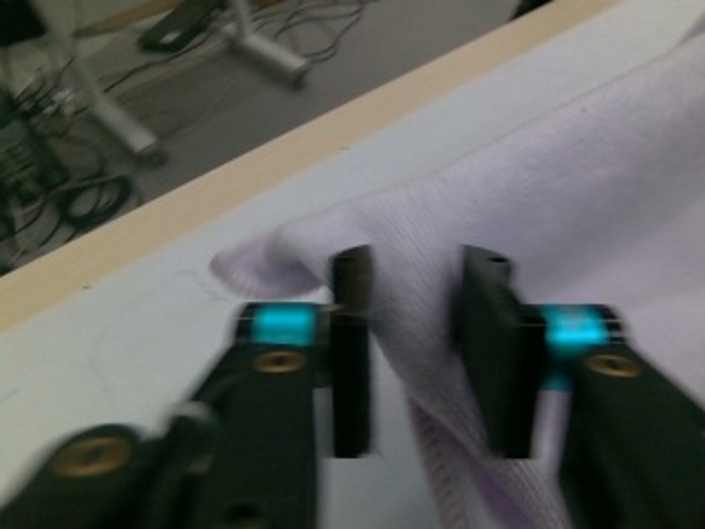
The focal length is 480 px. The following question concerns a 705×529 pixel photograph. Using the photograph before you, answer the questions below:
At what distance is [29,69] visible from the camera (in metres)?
1.570

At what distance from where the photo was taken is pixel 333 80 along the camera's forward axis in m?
1.595

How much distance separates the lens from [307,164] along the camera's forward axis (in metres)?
0.368

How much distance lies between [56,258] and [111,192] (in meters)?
1.115

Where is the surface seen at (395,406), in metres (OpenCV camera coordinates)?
(0.020, 0.066, 0.222)

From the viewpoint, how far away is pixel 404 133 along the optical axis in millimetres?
374

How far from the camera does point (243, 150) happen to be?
4.567ft

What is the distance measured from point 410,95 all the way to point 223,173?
17.6 centimetres

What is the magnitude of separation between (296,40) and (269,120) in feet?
1.661

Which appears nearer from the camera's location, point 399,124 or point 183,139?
point 399,124

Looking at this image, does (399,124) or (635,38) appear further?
(635,38)

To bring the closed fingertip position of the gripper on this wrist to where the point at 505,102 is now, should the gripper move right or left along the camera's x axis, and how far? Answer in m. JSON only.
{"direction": "right", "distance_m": 0.113}

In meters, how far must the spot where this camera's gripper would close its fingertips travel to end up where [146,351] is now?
0.200

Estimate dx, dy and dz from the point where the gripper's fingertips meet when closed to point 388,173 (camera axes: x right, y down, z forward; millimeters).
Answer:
(12, -72, 229)

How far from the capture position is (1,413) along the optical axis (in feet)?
0.811

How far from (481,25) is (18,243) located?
166.4 cm

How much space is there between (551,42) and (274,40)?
5.207 feet

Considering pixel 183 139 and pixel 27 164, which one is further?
pixel 183 139

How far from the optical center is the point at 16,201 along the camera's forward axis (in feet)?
4.256

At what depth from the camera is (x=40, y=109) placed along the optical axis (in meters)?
1.627

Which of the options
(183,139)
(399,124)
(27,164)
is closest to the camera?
(399,124)

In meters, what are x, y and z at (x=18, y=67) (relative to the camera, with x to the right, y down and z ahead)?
(-1.062, -0.629, 1.541)

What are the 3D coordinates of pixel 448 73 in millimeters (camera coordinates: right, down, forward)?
(89, -176, 436)

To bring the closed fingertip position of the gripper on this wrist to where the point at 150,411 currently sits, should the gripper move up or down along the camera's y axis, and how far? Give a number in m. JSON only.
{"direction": "down", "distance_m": 0.066}

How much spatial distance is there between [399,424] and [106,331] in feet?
0.570

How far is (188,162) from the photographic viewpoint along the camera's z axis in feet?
4.565

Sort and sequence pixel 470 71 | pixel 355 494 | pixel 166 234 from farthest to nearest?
pixel 470 71 → pixel 166 234 → pixel 355 494
